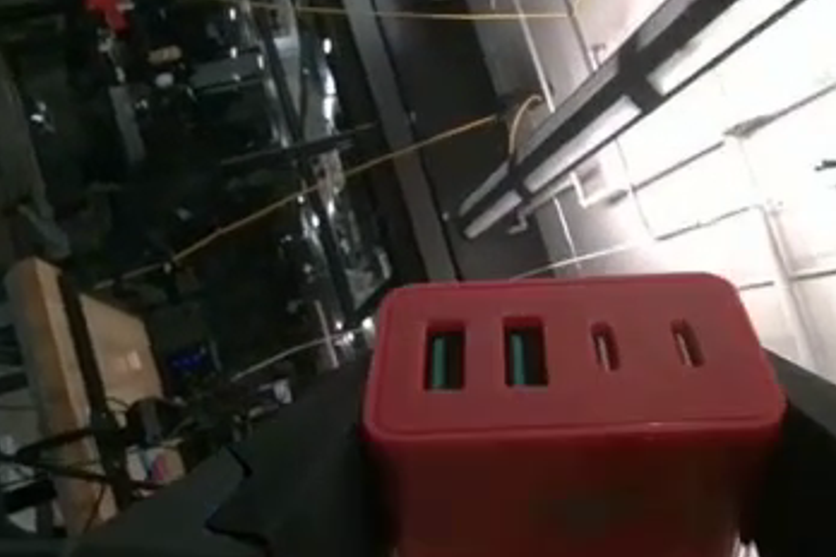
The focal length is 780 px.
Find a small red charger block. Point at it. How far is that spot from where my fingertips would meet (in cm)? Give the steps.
Where the fingertips would meet: at (567, 383), depth ≈ 11.0 cm
Small red charger block: at (572, 409), depth ≈ 8.5 cm
Ahead = object depth - fingertip depth = 8.5 - 11.0 = -2.5 cm
Right of the fingertips ≈ -0.2 cm
Down from the fingertips ≈ -0.1 cm
Straight-line distance = sqrt(ahead^2 + right^2 + down^2) = sqrt((-2.5)^2 + (-0.2)^2 + (-0.1)^2) = 2.5 cm
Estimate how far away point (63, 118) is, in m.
4.56
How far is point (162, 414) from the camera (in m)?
1.58
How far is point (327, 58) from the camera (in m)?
4.75
